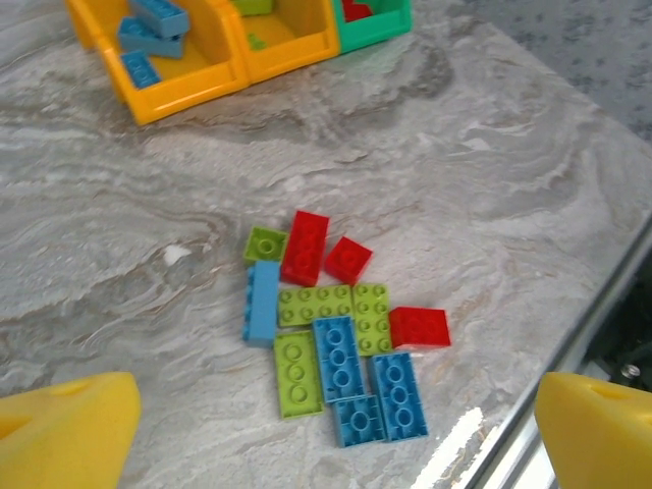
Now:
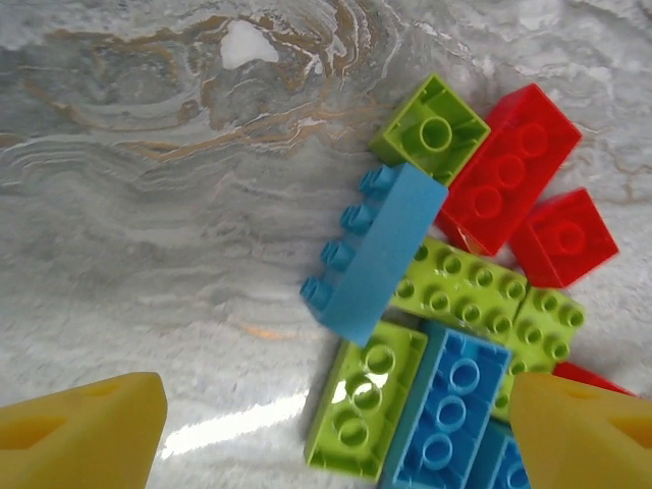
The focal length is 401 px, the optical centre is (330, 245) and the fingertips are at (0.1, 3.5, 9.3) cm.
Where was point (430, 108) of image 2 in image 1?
[258, 238]
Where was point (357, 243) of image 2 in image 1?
[252, 300]
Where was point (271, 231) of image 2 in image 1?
[217, 321]
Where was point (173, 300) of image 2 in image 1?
[184, 373]
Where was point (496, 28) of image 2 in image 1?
[278, 197]
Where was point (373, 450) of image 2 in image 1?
[317, 400]
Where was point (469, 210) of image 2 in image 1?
[298, 267]
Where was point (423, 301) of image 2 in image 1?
[301, 316]
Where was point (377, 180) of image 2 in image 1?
[249, 275]
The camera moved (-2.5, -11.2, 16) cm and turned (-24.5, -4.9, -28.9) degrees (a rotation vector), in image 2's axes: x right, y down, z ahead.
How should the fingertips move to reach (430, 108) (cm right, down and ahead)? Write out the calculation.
Match in image 1: (258, 238)
Lens distortion: small
Without the rotation = (258, 238) rotated by (24.5, 4.9, 28.9) degrees = (345, 32)
Disparity in x = 345 - 430 = -85 px
Pixels from centre = 345 - 330 = 15 px
Depth = (focal length * move right - pixels from centre * move ahead) / disparity = (401 * (-2.5) - 15 * 16) / (-85) = (-1002.5 - 240) / (-85) = -1242.5 / (-85) = 14.6 cm
Right of the camera = (x - centre x) * depth / focal length = (430 - 330) * 14.6 / 401 = 3.6 cm
Down from the camera = (y - centre y) * depth / focal length = (108 - 245) * 14.6 / 401 = -5.0 cm
From the fingertips = (right, down, depth) - fingertips = (3.6, -5.0, 14.6) - (0.1, 3.5, 9.3) = (3.5, -8.5, 5.3) cm
Is that point where the fingertips would close? no
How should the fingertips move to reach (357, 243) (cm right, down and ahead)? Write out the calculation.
Match in image 1: (252, 300)
Lens distortion: small
Without the rotation = (252, 300) rotated by (24.5, 4.9, 28.9) degrees = (310, 94)
Disparity in y = 94 - 243 = -149 px
Pixels from centre = 94 - 245 = -151 px
Depth = (focal length * move down - pixels from centre * move ahead) / disparity = (401 * (-11.2) - (-151) * 16) / (-149) = (-4491.2 - (-2416)) / (-149) = -2075.2 / (-149) = 13.9 cm
Right of the camera = (x - centre x) * depth / focal length = (357 - 330) * 13.9 / 401 = 0.9 cm
Down from the camera = (y - centre y) * depth / focal length = (243 - 245) * 13.9 / 401 = -0.1 cm
From the fingertips = (right, down, depth) - fingertips = (0.9, -0.1, 13.9) - (0.1, 3.5, 9.3) = (0.8, -3.6, 4.6) cm
Is that point where the fingertips would close? no
